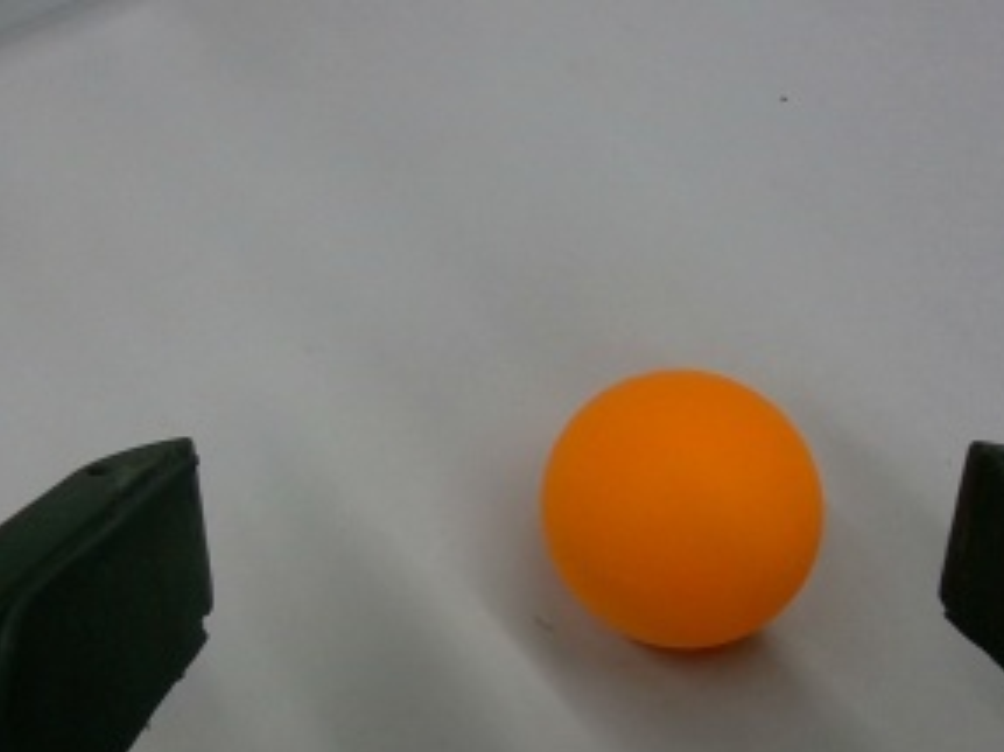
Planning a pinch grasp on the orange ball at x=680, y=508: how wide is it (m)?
about 0.038 m
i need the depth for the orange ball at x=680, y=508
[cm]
about 9.5 cm
